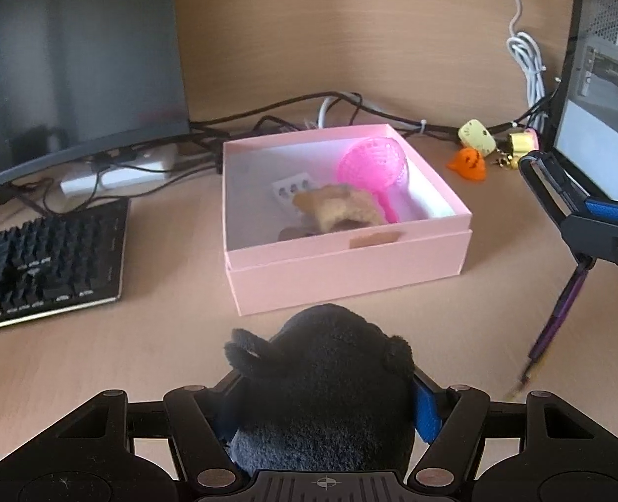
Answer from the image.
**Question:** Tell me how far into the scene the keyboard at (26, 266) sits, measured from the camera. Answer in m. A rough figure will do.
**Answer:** About 0.31 m

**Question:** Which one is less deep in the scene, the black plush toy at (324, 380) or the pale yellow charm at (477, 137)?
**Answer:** The black plush toy

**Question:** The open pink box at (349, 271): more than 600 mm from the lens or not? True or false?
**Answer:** False

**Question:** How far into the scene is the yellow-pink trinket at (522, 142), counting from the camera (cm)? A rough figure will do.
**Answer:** About 47 cm

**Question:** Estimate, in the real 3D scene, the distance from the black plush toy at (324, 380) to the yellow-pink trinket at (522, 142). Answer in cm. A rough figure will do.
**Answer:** About 52 cm

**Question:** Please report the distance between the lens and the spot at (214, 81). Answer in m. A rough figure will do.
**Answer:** About 0.47 m

